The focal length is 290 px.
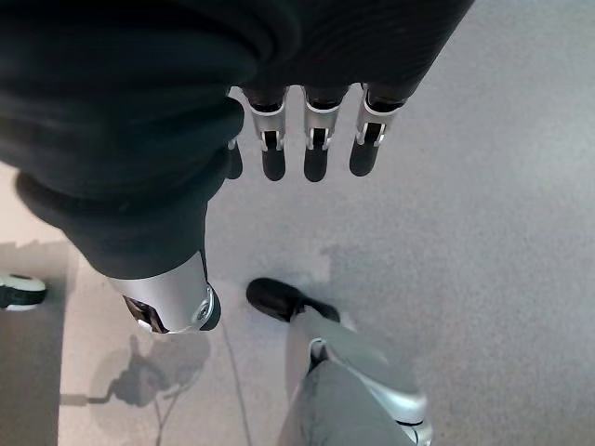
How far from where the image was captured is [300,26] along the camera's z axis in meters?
0.069

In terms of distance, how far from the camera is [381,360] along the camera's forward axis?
30.3 centimetres

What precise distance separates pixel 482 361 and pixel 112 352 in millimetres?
742

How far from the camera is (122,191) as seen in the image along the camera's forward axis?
7.7 centimetres

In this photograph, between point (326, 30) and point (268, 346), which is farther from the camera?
point (268, 346)

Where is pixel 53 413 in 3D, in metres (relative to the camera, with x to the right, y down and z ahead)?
(-0.501, 0.390, 0.641)

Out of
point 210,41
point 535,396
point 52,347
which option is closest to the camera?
point 210,41

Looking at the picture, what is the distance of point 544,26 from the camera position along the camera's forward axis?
62.8 centimetres

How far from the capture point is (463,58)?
25.43 inches

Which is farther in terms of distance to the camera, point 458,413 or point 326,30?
point 458,413

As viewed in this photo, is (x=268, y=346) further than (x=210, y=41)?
Yes

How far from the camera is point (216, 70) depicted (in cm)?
6.5

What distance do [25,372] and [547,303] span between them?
1100mm

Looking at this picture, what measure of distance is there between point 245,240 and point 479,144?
52.5cm

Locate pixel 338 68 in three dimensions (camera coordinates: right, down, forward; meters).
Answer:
(0.016, -0.049, 0.086)

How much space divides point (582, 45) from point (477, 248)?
50.6cm

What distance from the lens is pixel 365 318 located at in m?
0.578

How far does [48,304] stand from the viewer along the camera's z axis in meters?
0.687

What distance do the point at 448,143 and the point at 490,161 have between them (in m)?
0.087

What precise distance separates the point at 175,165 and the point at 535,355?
2.296 ft

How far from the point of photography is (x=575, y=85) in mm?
596

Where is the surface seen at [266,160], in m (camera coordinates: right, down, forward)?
(-0.011, -0.050, 0.192)

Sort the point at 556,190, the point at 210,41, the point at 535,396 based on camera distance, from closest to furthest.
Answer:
the point at 210,41
the point at 535,396
the point at 556,190
